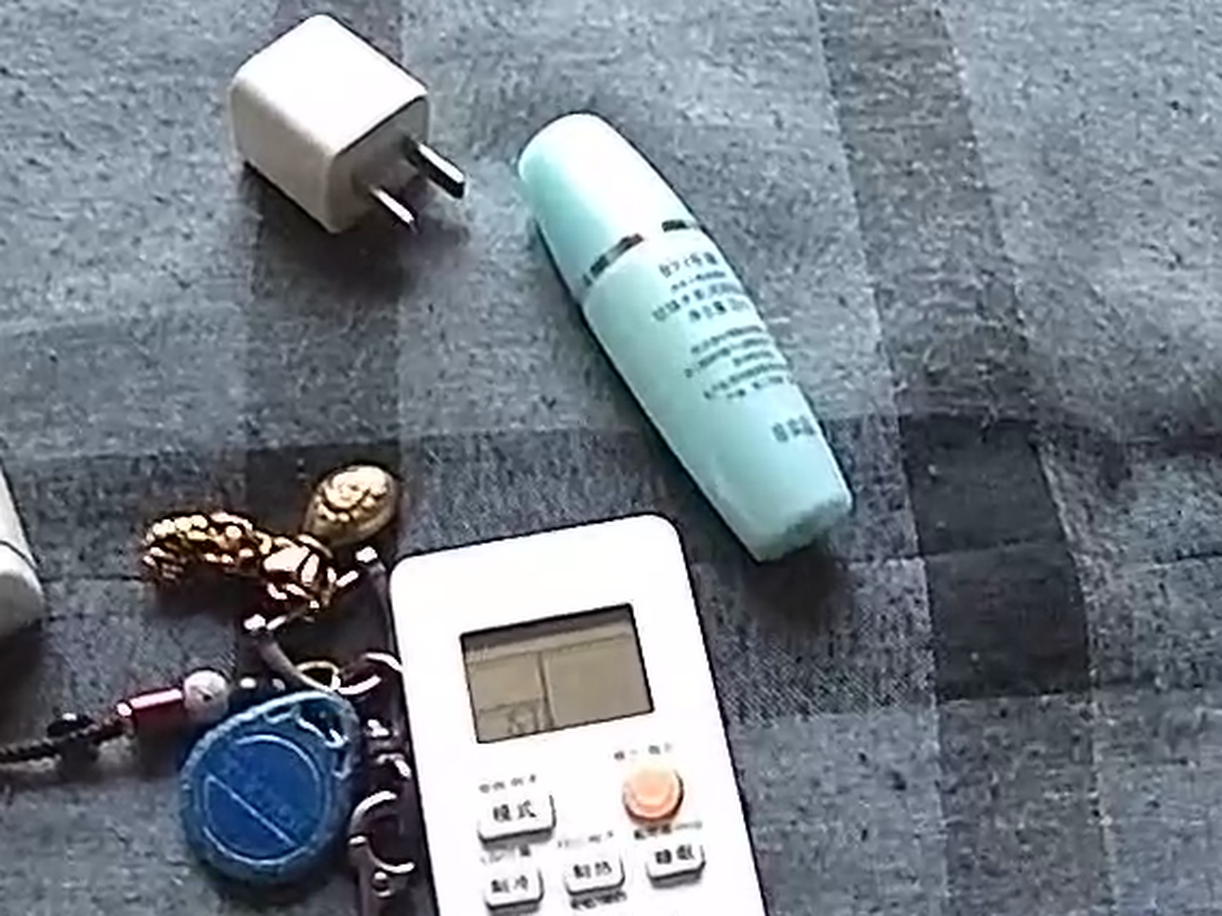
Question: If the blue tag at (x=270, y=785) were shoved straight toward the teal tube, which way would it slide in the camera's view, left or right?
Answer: right

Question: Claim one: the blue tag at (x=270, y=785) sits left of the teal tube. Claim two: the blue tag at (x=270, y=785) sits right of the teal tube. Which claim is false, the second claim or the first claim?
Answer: the second claim

